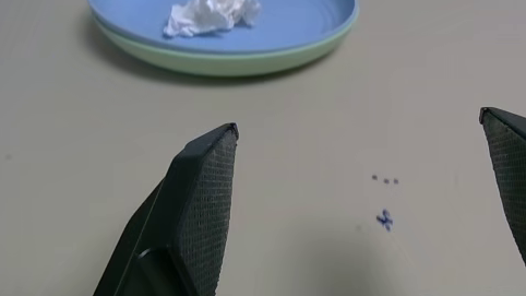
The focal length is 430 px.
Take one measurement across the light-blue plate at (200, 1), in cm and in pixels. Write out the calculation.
Actual size ≈ 19.6 cm
Edge pixels: (88, 1), (356, 1)
Apparent size = 356 - 88 = 268 px
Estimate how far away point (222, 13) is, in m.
0.304
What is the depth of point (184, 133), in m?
0.245
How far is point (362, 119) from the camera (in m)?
0.277
